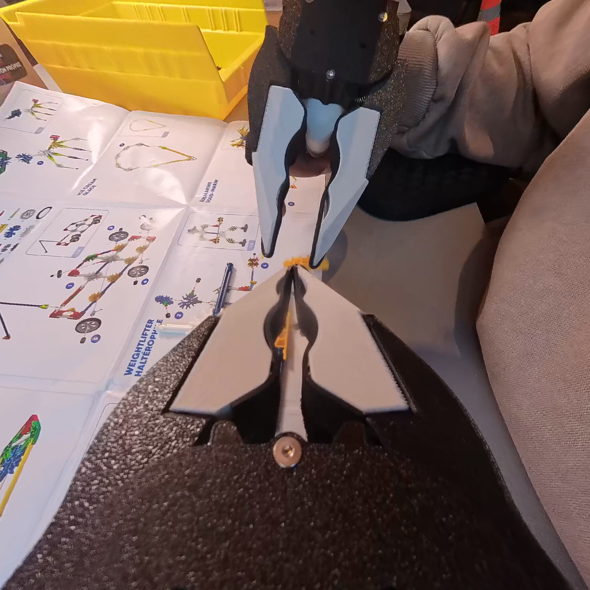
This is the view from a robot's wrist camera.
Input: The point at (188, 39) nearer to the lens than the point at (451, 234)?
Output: No
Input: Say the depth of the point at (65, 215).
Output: 26.1 centimeters.
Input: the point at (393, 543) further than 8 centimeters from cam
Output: No
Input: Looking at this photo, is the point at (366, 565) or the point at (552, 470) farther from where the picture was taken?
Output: The farther one is the point at (552, 470).
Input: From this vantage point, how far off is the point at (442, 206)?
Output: 25.3 centimeters, roughly.
